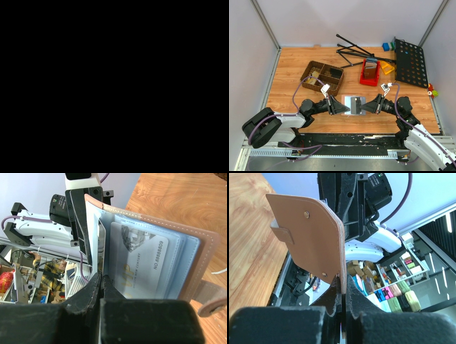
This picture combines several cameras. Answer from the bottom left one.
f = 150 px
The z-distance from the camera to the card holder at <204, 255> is 10.8 cm.
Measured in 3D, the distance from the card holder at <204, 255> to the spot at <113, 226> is 7.4 cm.
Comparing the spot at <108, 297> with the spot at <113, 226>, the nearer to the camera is the spot at <108, 297>.
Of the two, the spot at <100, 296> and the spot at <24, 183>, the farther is the spot at <24, 183>.
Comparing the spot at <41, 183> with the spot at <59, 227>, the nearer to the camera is the spot at <59, 227>.
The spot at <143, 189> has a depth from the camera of 60.5 cm.
